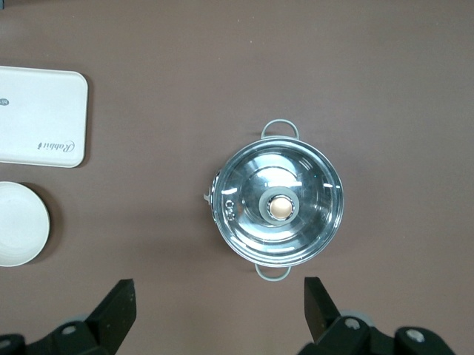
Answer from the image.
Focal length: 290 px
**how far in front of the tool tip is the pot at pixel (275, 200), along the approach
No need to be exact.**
Something like 0.32 meters.

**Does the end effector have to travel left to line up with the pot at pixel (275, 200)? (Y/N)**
N.

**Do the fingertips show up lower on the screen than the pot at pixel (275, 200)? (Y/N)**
Y.

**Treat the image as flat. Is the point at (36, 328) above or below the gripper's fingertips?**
The point at (36, 328) appears below the gripper's fingertips in the image.

